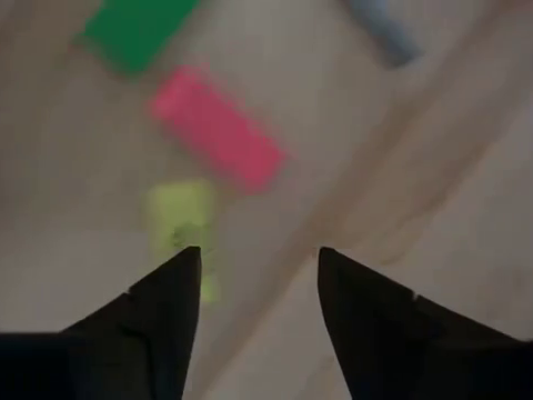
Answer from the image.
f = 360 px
Starting at the middle of the photo, does the path to the green eraser at (130, 29) head away from or towards the left border?
Towards
Is the horizontal gap from the green eraser at (130, 29) to the right edge bigger than half the image width?
Yes
Counting pixel rows from the top of the image, which of the pink eraser at (221, 135) or the green eraser at (130, 29) has the lower row index?
The green eraser
